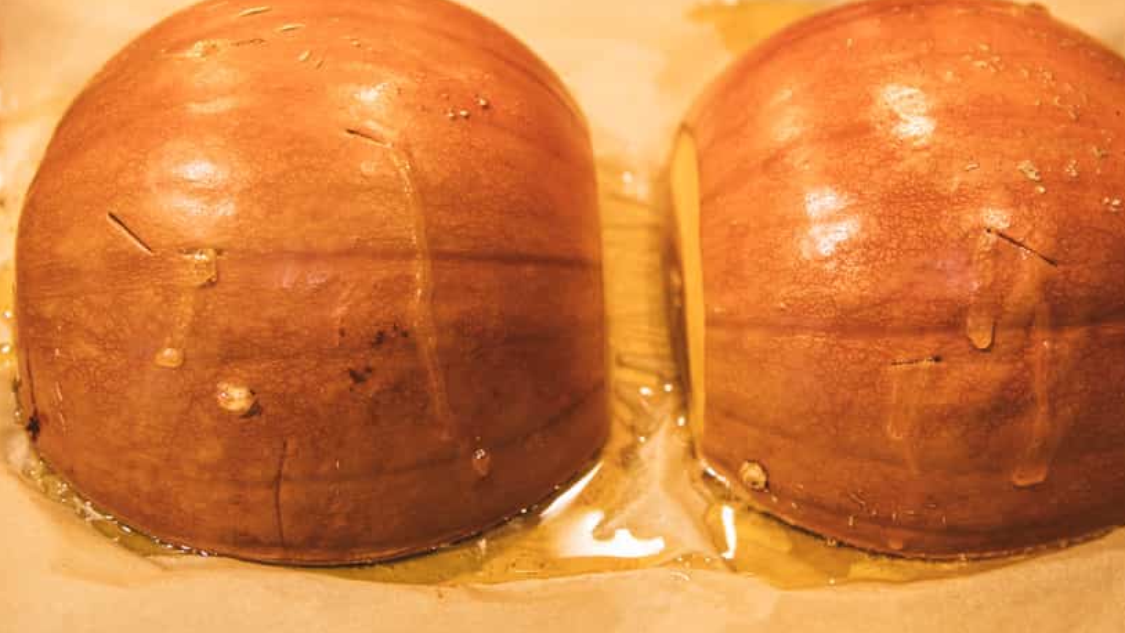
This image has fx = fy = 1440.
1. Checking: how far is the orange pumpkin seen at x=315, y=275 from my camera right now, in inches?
15.0 inches.
